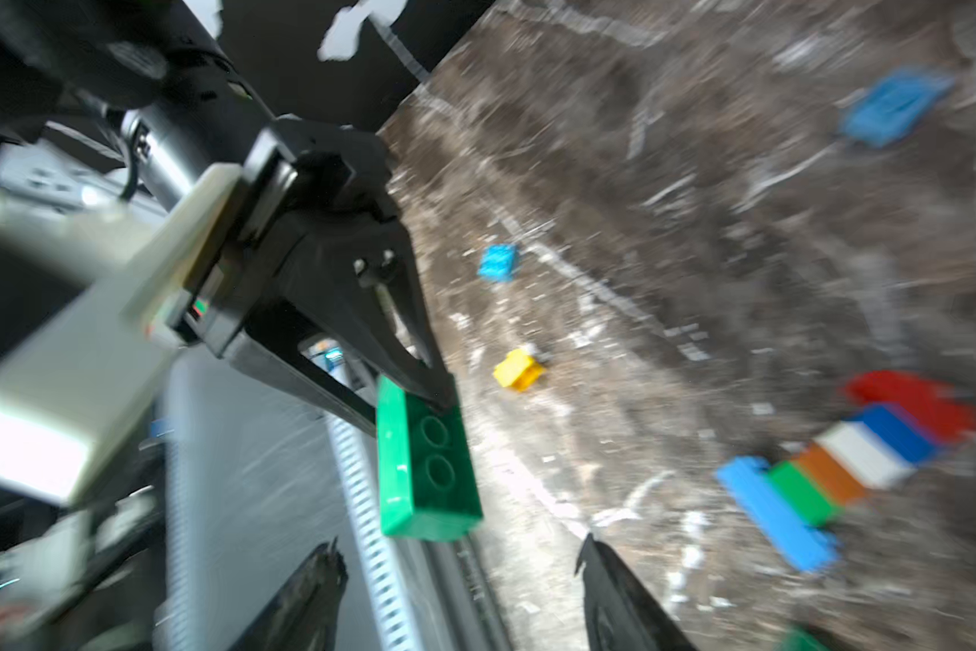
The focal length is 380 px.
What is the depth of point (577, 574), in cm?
31.2
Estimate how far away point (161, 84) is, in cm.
14.0
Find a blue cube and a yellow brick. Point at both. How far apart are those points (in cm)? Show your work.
Blue cube: pixel (497, 264), depth ≈ 41.3 cm
Yellow brick: pixel (516, 374), depth ≈ 35.5 cm
Difference across the image ≈ 10.5 cm
Depth difference = 41.3 − 35.5 = 5.8 cm
Straight-line distance = √(difference across the image² + depth difference²) = √(10.5² + 5.8²) = 12.0 cm
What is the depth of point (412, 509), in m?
0.126
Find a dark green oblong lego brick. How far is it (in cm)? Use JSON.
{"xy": [813, 507], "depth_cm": 23.1}
